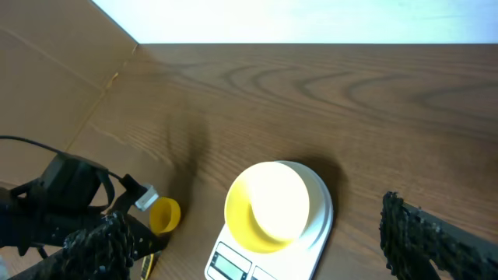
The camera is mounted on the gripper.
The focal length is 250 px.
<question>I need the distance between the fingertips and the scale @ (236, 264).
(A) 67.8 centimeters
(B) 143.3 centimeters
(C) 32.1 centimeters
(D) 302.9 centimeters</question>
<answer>C</answer>
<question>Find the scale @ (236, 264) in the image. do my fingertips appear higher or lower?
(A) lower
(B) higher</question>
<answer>B</answer>
